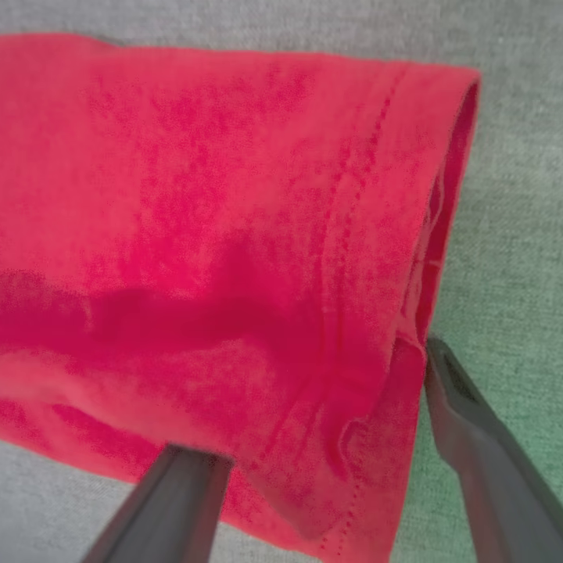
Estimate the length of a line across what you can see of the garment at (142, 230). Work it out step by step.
True span ≈ 11.8 cm
Opposite edges: (119, 479), (160, 48)
Apparent span = √((160 − 119)² + (479 − 48)²) = 433 px
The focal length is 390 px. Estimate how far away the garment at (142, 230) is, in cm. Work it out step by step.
Distance from the camera = focal length × true span ÷ apparent span = 390 × 11.8 ÷ 433 = 10.6 cm
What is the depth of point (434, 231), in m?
0.089
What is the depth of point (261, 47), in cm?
9.3
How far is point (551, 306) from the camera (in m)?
0.090
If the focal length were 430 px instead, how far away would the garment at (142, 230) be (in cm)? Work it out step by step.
Distance from the camera = focal length × true span ÷ apparent span = 430 × 11.8 ÷ 433 = 11.7 cm
